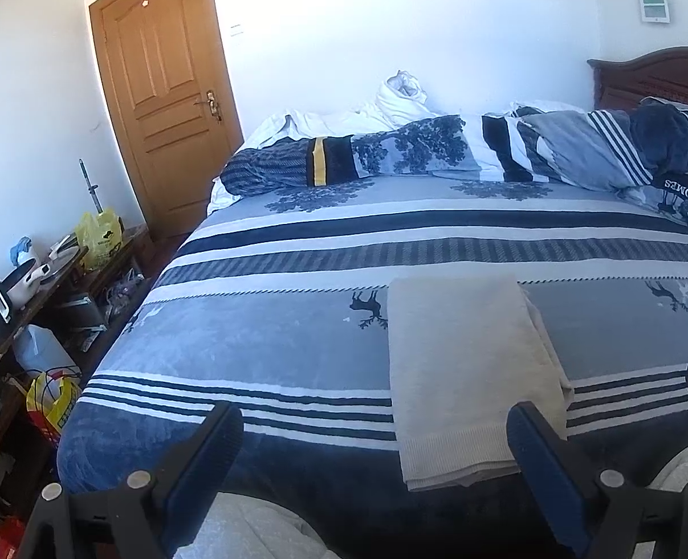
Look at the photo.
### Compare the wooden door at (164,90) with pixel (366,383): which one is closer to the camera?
Pixel (366,383)

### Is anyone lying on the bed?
No, nobody is lying on the bed.

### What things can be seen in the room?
A bed with bedding, a folded beige cloth, a door, plastic bags, cluttered shelves and two dark gripper arms.

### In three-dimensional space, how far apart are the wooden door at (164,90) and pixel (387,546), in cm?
265.7 centimetres

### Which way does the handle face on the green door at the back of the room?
The door is brown, with its handle on the right side.

